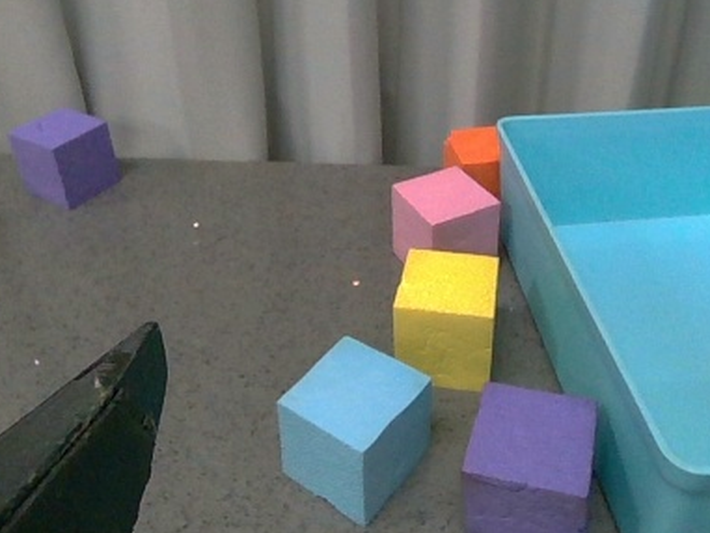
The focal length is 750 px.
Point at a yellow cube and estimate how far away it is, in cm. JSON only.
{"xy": [444, 306], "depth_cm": 43.0}
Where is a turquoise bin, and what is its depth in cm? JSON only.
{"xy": [673, 233], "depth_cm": 60.5}
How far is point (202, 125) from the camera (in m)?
0.697
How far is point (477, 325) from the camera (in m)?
0.427
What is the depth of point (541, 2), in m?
0.684
